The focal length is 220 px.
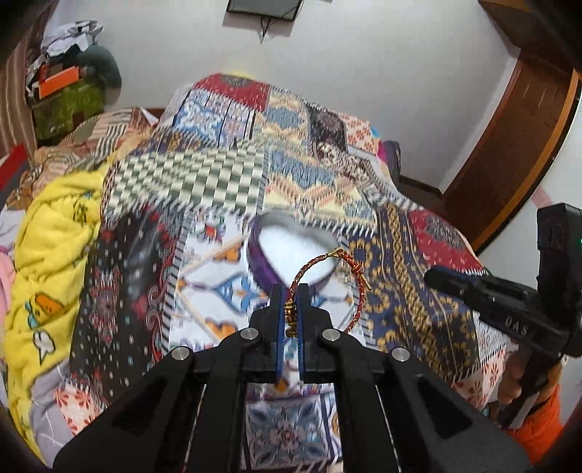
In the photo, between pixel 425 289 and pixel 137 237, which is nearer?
pixel 137 237

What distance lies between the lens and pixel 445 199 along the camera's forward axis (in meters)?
1.819

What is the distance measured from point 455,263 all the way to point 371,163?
492 mm

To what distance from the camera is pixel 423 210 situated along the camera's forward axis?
0.450 m

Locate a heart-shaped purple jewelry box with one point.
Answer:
(291, 251)

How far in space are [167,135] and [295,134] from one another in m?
0.353

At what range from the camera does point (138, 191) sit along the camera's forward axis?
10.17 inches

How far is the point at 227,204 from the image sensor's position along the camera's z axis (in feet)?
0.884

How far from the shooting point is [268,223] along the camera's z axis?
24.5 centimetres

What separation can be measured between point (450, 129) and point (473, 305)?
204.0 cm

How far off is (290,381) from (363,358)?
4.70 inches

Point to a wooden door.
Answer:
[509,146]

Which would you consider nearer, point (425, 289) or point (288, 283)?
point (288, 283)

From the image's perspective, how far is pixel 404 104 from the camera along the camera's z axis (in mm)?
1281

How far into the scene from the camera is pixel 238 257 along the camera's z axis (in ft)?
0.752

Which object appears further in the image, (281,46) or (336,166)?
(281,46)

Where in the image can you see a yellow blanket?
[51,262]

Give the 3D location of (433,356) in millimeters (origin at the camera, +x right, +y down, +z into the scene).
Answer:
(173, 149, 202)

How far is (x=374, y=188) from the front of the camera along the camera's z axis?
566mm

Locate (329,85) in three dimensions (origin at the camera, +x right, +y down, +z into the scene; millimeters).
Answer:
(240, -959, 1194)
